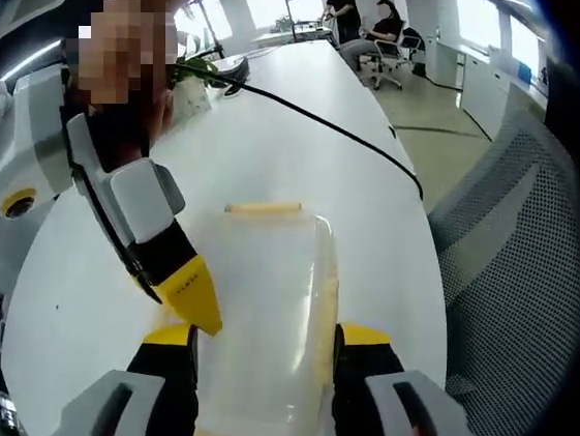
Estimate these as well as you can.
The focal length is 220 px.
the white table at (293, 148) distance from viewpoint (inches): 13.7
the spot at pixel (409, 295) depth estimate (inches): 6.9
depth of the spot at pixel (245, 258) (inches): 9.3
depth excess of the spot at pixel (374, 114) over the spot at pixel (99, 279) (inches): 5.2
